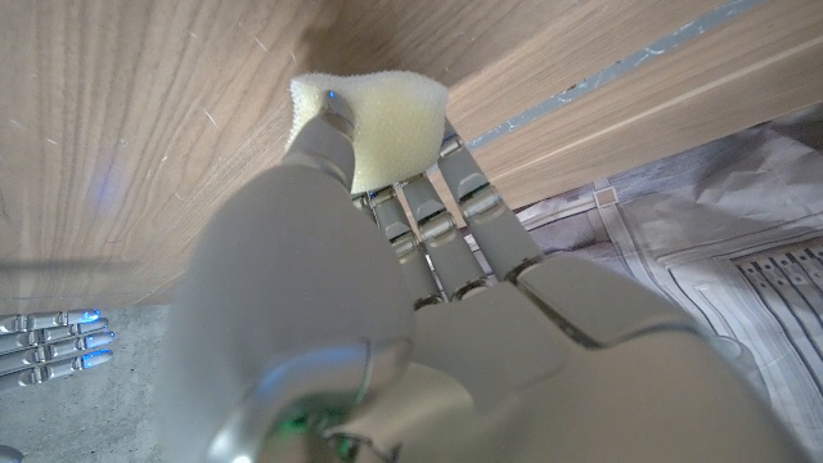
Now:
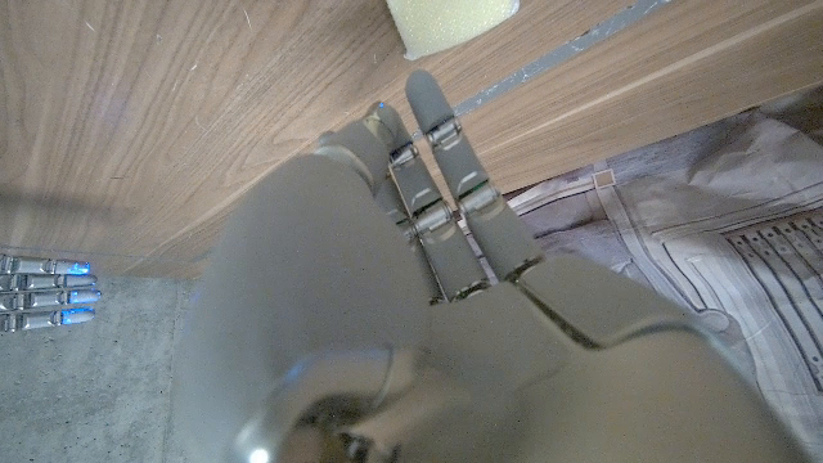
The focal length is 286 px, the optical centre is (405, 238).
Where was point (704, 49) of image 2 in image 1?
[704, 84]
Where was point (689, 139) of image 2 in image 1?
[696, 154]
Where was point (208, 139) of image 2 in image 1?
[193, 207]
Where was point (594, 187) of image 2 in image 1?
[596, 205]
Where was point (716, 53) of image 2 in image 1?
[719, 85]
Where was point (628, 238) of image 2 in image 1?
[632, 262]
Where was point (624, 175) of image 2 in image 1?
[627, 193]
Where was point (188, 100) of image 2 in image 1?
[165, 182]
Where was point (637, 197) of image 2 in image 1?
[641, 217]
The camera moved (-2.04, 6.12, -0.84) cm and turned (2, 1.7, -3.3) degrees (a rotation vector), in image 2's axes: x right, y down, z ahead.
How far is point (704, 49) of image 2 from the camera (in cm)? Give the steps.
Match in image 1: (704, 84)
Lens distortion: small, but non-square pixels can throw off triangulation
Depth by eye ≈ 25.7 cm
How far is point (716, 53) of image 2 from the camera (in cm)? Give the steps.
Match in image 1: (719, 85)
Lens distortion: small, but non-square pixels can throw off triangulation
Depth by eye ≈ 26.4 cm
